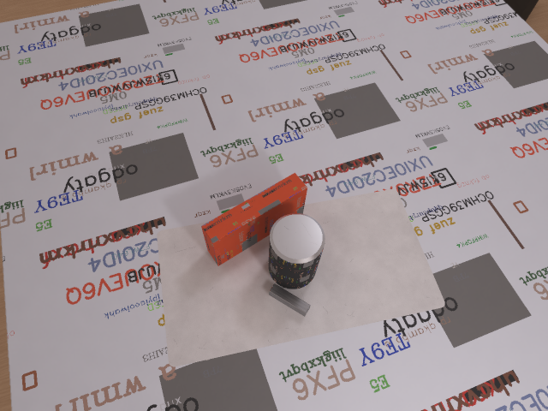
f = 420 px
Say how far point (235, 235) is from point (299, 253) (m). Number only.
0.10
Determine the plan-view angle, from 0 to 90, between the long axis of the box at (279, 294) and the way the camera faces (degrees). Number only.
61
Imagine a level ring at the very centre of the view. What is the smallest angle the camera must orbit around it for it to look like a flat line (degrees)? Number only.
60
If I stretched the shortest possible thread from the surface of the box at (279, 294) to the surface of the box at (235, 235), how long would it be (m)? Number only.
0.08
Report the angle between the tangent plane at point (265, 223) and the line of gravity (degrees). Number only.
0
